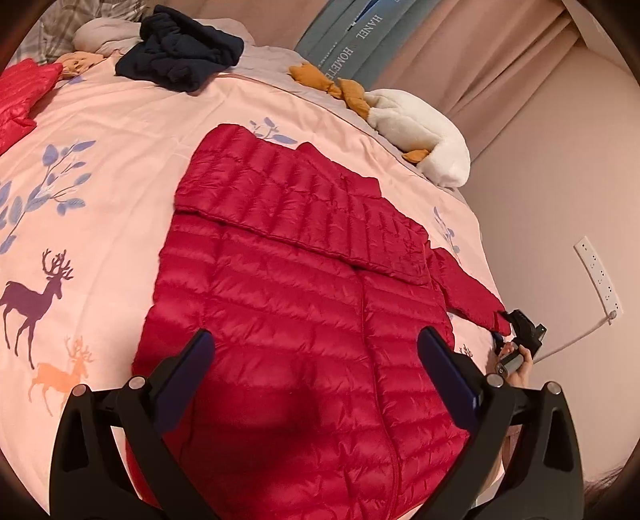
Q1. More than 200 centimeters between the camera and pixel 439,115? True or false?
A1. False

Q2. Which one is less deep in the scene, pixel 411,406 or pixel 505,278?
A2. Pixel 411,406

Q3. Which object has the greater depth, pixel 512,331 or pixel 289,441?
A3. Pixel 512,331

